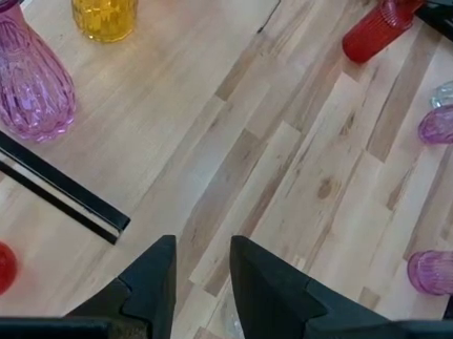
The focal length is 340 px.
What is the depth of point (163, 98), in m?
0.331
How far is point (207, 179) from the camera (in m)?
0.478
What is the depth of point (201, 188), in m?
0.475
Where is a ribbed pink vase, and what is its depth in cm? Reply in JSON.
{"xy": [28, 80], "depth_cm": 23.8}
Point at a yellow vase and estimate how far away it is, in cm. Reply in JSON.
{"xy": [105, 17], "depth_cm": 30.2}
